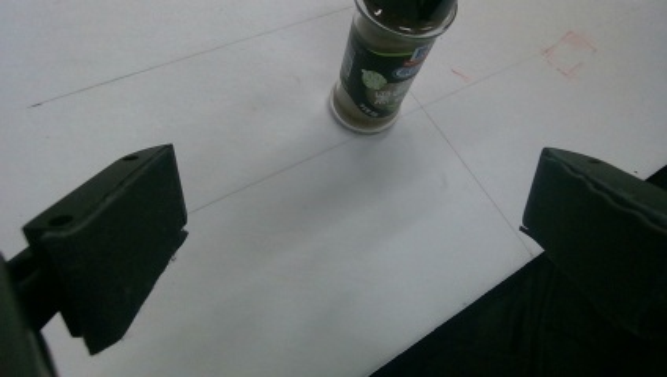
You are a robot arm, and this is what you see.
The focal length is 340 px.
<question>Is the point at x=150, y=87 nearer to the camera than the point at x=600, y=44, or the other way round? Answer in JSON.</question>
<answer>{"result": "point at x=150, y=87"}</answer>
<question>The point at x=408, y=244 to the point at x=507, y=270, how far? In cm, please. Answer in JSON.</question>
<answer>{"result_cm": 5.5}</answer>
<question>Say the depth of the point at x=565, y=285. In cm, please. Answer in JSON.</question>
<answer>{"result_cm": 17.9}</answer>
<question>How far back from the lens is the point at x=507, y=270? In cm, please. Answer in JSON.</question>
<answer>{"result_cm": 18.0}</answer>
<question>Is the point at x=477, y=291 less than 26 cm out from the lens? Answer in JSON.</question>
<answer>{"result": true}</answer>
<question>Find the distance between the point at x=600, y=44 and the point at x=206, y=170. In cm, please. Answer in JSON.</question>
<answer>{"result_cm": 29.8}</answer>
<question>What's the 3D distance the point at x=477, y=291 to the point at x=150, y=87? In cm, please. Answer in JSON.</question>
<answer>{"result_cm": 20.9}</answer>
